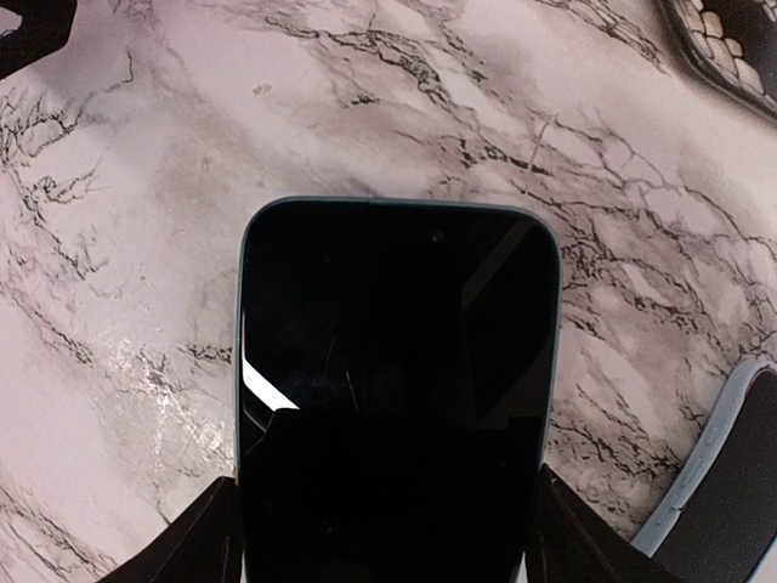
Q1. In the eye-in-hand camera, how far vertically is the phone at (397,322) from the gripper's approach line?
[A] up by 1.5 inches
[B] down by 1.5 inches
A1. [A] up by 1.5 inches

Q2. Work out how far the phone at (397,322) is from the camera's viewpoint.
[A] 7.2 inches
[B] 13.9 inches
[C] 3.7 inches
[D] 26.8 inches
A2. [C] 3.7 inches

